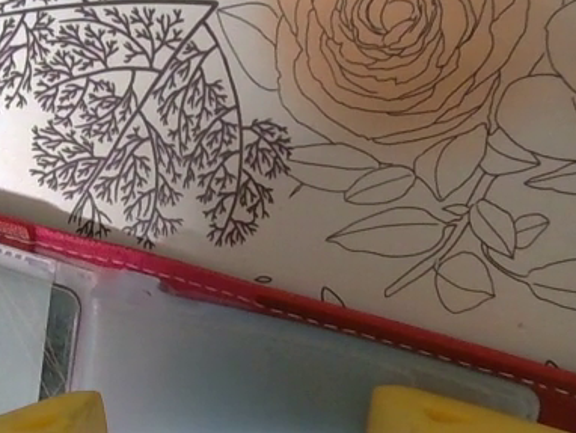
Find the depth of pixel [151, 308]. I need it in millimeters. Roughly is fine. 101 millimeters
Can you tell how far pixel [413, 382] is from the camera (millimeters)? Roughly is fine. 96 millimeters
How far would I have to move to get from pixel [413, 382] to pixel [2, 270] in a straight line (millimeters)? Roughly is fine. 75 millimeters
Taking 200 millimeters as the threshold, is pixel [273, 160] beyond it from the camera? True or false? false
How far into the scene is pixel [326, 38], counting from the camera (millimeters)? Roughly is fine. 91 millimeters
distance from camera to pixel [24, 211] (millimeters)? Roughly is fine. 109 millimeters
